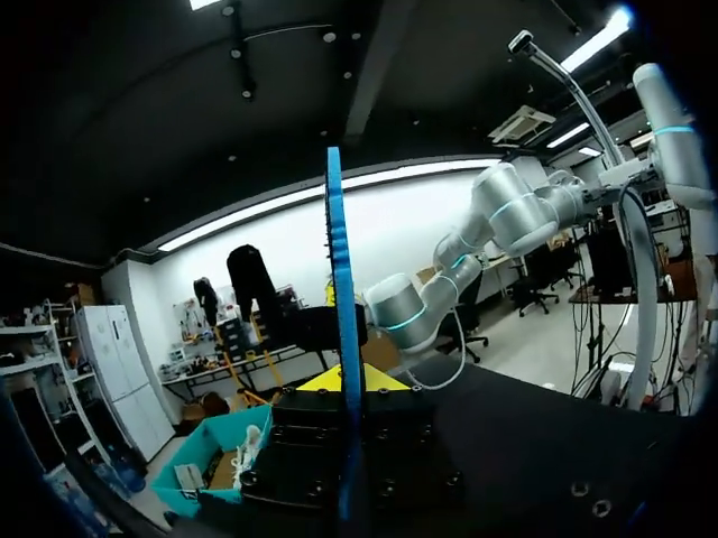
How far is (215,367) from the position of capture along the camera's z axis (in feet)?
7.903

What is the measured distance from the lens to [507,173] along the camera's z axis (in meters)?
0.350

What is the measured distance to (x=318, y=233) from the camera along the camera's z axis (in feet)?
10.821

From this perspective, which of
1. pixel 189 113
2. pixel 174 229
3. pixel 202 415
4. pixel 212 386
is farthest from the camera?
pixel 212 386

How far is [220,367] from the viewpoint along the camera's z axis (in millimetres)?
2412

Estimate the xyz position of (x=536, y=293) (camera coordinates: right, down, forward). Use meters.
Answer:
(2.570, 0.261, 2.659)

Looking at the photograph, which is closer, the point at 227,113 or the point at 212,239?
the point at 227,113

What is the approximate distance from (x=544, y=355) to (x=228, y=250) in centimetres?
400.9

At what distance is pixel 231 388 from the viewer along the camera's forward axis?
2857 millimetres

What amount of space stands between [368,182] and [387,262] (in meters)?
1.200

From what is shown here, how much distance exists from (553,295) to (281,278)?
149.21 inches

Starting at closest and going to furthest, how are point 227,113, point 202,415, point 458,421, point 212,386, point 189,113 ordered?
point 458,421, point 189,113, point 227,113, point 202,415, point 212,386

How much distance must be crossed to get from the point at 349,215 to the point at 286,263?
1.147 m

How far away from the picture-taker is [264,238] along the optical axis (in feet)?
10.392

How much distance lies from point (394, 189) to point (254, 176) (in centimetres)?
215.1

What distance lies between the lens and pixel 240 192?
2.775 metres

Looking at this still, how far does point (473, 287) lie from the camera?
2.284 m

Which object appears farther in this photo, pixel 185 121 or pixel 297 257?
pixel 297 257

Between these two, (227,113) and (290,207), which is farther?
(290,207)

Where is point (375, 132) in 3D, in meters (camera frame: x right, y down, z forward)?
(0.288, -2.184, 3.170)

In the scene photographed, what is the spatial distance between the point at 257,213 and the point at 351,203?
1.389 metres

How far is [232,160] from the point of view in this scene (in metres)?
2.679

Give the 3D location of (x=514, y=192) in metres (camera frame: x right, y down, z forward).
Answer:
(0.289, -0.152, 0.345)
